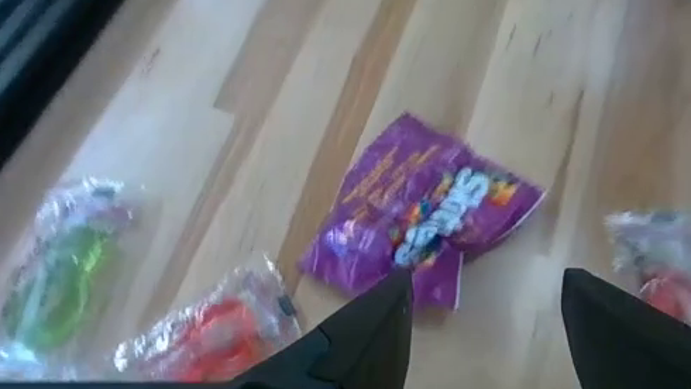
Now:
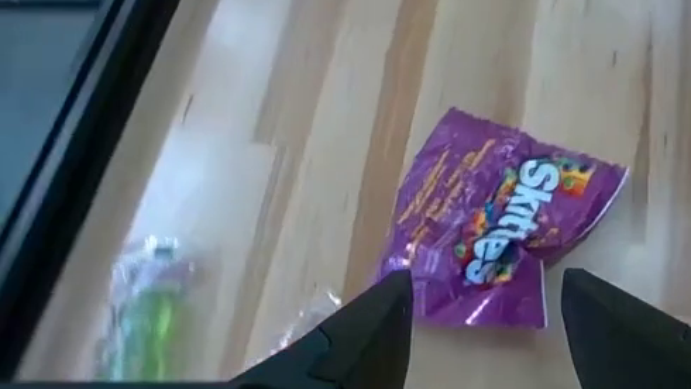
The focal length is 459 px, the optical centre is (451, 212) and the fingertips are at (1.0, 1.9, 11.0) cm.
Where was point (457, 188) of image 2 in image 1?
[399, 181]
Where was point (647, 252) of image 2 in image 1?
[549, 263]
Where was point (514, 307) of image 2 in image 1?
[432, 289]
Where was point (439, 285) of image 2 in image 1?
[369, 261]
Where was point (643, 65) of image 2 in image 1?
[573, 108]
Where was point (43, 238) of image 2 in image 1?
out of view
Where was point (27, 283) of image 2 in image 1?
out of view
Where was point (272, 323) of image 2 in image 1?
[206, 275]
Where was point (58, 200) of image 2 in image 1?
[3, 114]
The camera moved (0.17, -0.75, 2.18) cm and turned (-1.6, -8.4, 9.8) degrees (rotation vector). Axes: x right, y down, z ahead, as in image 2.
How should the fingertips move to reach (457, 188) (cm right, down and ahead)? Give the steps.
Match in image 1: (399, 181)
Lens distortion: small
Without the rotation = (399, 181) rotated by (1.6, 8.4, -9.8) degrees = (461, 172)
Parallax in y = 172 - 188 = -16 px
Pixels from centre = 172 - 212 = -40 px
Depth = (focal length * move down - pixels from centre * move ahead) / parallax = (459 * (-0.75) - (-40) * 2.18) / (-16) = (-344.25 - (-87.2)) / (-16) = -257.05 / (-16) = 16.1 cm
Right of the camera = (x - centre x) * depth / focal length = (457 - 451) * 16.1 / 459 = 0.2 cm
Down from the camera = (y - centre y) * depth / focal length = (188 - 212) * 16.1 / 459 = -0.8 cm
Offset = (right, down, depth) - fingertips = (0.2, -0.8, 16.1) - (1.0, 1.9, 11.0) = (-0.8, -2.7, 5.1) cm
Between the fingers? no
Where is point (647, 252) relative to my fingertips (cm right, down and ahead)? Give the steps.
Match in image 1: (549, 263)
Lens distortion: small
Without the rotation = (549, 263) rotated by (1.6, 8.4, -9.8) degrees = (628, 228)
Parallax in y = 228 - 252 = -24 px
Pixels from centre = 228 - 212 = 16 px
Depth = (focal length * move down - pixels from centre * move ahead) / parallax = (459 * (-0.75) - 16 * 2.18) / (-24) = (-344.25 - 34.88) / (-24) = -379.13 / (-24) = 15.8 cm
Right of the camera = (x - centre x) * depth / focal length = (647 - 451) * 15.8 / 459 = 6.7 cm
Down from the camera = (y - centre y) * depth / focal length = (252 - 212) * 15.8 / 459 = 1.4 cm
Offset = (right, down, depth) - fingertips = (6.7, 1.4, 15.8) - (1.0, 1.9, 11.0) = (5.7, -0.5, 4.8) cm
Between the fingers? no
